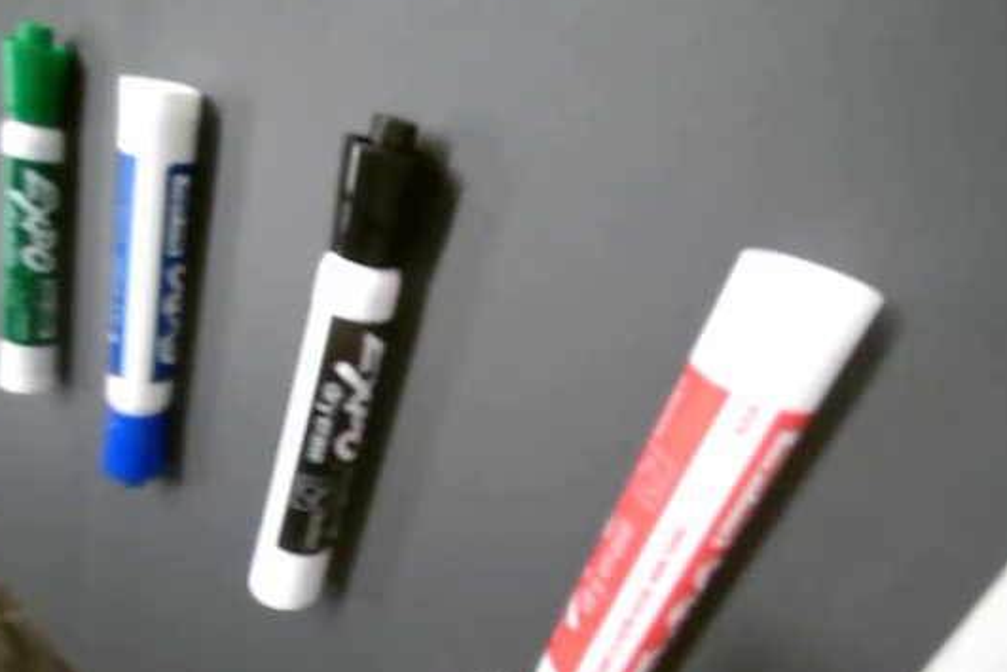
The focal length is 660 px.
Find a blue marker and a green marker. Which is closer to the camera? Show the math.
Blue marker: pixel (156, 109), depth ≈ 15.6 cm
Green marker: pixel (31, 131), depth ≈ 19.5 cm
Depths: 15.6 < 19.5
Answer: blue marker
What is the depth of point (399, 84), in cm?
13.1
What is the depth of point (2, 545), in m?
0.307
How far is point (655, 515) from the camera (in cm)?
9.9
